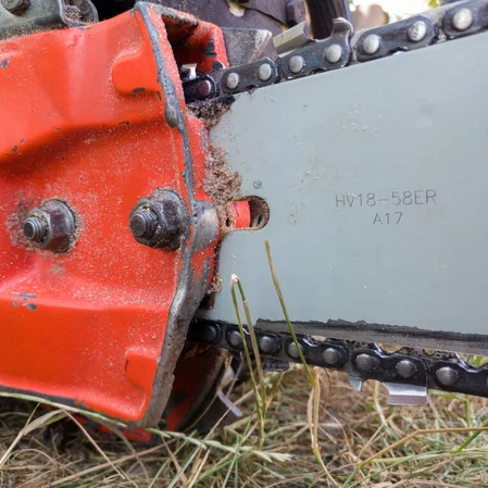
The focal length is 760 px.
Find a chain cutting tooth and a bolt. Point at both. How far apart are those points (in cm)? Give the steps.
Chain cutting tooth: at (407, 395), depth ≈ 18.6 cm
Bolt: at (160, 220), depth ≈ 19.6 cm
Gap across the image ≈ 7.5 cm
Depth gap = 19.6 − 18.6 = 1.0 cm
Straight-line distance = √(gap across the image² + depth gap²) = √(7.5² + 1.0²) = 7.6 cm
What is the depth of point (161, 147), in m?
0.20
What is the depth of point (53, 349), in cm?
22.4
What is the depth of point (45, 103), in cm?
21.5
